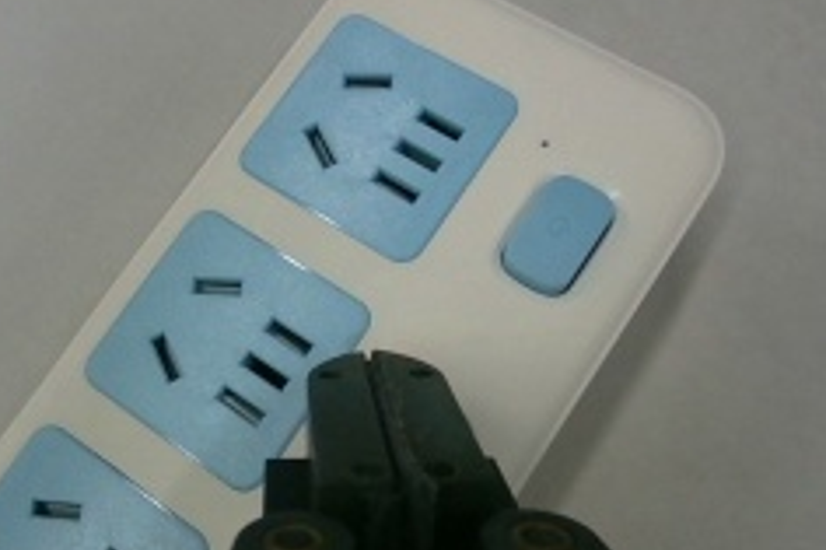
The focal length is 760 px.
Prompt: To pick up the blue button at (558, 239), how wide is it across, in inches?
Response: 0.5

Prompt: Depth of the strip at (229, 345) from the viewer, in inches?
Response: 4.7

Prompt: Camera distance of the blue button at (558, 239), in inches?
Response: 4.5

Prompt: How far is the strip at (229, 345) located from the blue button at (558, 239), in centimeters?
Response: 5.2

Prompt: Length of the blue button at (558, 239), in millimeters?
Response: 19

